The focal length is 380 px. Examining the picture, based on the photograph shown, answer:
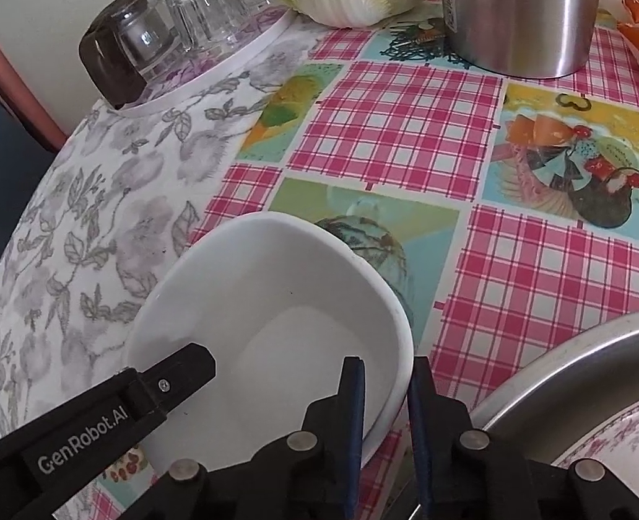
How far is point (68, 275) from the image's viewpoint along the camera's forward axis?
0.941ft

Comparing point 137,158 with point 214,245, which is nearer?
point 214,245

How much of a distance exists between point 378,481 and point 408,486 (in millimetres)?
62

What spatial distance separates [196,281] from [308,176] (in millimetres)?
113

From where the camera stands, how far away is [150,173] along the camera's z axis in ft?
0.991

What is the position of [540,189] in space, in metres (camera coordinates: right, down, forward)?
(0.123, -0.041, 0.185)

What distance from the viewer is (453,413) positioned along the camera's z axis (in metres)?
0.084

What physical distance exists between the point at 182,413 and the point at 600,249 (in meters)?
0.218

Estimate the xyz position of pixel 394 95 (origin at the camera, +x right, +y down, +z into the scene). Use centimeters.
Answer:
(5.1, -11.9, 25.2)

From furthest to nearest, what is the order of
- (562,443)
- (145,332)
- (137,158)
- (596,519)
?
(137,158) > (145,332) > (562,443) > (596,519)

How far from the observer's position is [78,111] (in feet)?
3.250

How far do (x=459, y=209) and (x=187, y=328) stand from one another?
0.498 feet

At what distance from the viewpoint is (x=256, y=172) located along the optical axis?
0.256m

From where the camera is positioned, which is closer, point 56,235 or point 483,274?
point 483,274

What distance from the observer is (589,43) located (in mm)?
205

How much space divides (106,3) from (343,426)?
842 mm

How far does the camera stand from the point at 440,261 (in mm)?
187

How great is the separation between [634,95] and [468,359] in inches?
9.50

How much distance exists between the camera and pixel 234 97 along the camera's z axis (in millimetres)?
313

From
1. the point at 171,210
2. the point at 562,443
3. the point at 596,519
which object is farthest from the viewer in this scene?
the point at 171,210

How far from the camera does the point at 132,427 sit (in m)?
0.086

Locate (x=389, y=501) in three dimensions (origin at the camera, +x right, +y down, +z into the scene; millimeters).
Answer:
(28, 109, 145)

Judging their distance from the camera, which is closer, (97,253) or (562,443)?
(562,443)
